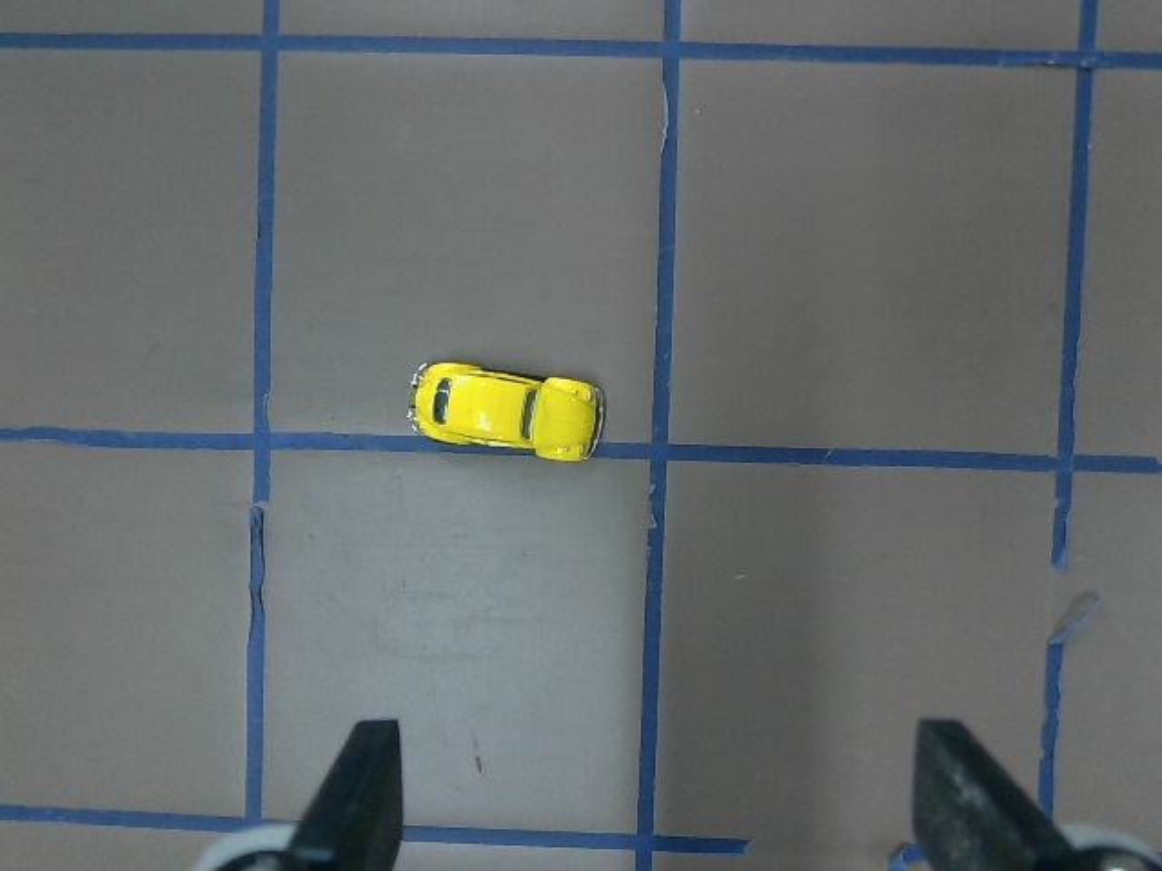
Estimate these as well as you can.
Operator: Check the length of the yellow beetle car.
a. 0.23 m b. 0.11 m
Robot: b
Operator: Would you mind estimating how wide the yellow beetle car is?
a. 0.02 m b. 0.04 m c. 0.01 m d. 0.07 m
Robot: b
